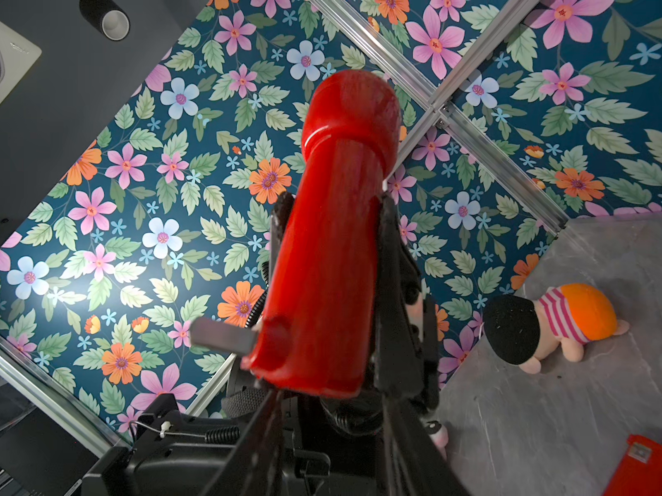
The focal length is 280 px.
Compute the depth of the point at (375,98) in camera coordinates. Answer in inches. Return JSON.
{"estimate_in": 4.7}
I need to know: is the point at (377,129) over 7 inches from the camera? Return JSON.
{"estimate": false}
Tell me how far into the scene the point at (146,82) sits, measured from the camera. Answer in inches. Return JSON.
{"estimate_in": 23.6}
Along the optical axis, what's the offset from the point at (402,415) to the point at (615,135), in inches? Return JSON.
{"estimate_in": 13.6}
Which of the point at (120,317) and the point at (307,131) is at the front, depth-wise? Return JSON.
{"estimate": "point at (307,131)"}
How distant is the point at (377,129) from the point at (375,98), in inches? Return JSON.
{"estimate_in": 0.6}
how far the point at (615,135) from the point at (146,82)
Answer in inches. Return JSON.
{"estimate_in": 34.5}
